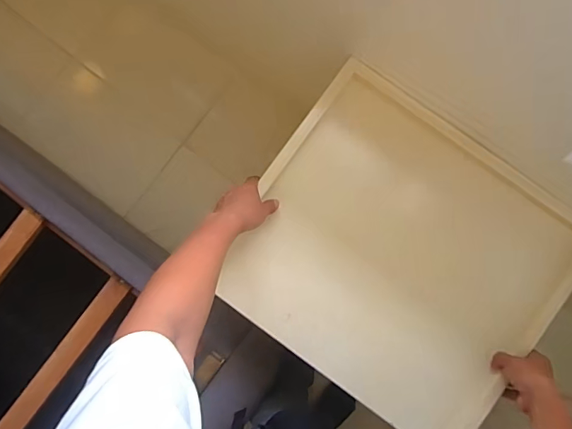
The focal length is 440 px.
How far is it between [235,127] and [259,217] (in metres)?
0.963

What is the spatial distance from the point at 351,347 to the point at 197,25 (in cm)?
112.7

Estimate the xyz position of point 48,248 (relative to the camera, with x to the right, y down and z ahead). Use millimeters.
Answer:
(-576, 83, 1094)

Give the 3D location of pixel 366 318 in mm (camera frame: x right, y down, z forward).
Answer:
(125, 160, 676)

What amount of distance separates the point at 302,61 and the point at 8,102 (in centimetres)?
90.7

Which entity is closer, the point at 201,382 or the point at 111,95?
the point at 201,382

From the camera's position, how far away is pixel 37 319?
1044mm

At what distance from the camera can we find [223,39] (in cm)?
141.9

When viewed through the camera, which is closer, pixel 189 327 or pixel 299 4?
pixel 189 327

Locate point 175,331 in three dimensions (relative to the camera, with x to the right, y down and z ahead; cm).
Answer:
(-9.5, 10.1, 38.3)

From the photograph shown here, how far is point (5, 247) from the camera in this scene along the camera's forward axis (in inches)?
36.47

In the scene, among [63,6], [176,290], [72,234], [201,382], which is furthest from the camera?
[63,6]

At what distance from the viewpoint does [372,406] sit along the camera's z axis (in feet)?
2.125

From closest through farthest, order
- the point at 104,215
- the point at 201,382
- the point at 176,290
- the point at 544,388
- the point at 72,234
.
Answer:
the point at 176,290
the point at 544,388
the point at 201,382
the point at 72,234
the point at 104,215

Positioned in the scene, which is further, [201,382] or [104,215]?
[104,215]

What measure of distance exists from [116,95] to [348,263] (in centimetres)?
104.7

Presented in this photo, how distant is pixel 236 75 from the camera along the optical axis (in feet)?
4.765

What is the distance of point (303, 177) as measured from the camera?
2.240 feet

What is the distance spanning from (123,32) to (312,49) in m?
0.584

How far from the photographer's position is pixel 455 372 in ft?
2.100

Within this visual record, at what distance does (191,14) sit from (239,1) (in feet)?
0.503

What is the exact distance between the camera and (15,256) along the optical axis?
3.035 feet

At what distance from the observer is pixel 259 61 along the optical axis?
1462mm
